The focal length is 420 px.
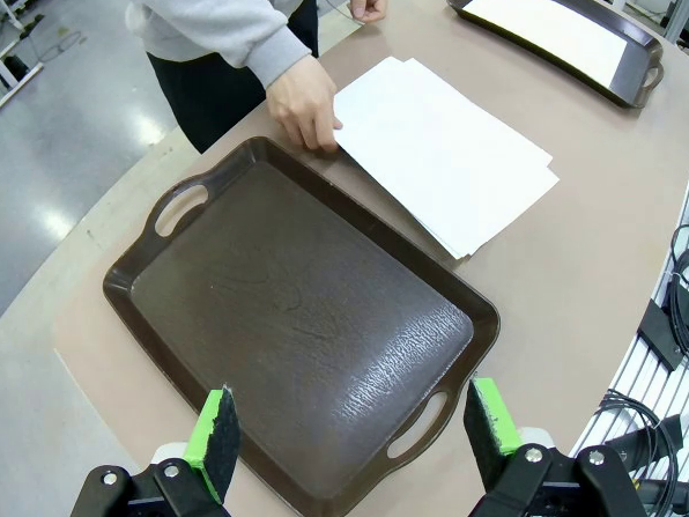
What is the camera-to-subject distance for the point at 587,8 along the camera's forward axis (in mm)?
653

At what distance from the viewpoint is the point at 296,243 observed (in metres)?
0.49

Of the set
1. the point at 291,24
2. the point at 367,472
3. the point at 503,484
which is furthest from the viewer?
the point at 291,24

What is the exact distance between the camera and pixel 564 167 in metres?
0.52

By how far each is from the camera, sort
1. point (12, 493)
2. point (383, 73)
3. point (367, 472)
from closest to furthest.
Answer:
1. point (367, 472)
2. point (383, 73)
3. point (12, 493)

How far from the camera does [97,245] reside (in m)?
1.58

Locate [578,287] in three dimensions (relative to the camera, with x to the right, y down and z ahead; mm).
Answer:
(282, 34, 449)

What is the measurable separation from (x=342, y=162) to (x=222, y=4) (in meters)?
0.26

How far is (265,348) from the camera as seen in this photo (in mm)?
443

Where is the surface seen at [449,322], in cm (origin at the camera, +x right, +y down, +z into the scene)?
(11.4, 6.9, 44.1)

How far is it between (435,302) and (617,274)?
24.8cm

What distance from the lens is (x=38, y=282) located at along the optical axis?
1533mm

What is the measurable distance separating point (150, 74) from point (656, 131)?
7.638 feet

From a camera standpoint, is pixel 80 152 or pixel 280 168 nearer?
pixel 280 168

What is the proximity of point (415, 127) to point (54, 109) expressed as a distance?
2492 millimetres

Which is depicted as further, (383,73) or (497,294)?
(383,73)

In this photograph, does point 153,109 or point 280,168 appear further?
point 153,109

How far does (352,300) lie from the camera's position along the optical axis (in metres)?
0.46

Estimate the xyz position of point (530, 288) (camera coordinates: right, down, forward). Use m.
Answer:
(0.216, 0.034, 0.453)

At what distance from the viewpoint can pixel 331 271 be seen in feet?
1.55

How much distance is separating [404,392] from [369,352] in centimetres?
5.7

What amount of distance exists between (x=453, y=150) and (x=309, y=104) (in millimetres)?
200

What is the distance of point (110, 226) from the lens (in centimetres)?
161.5
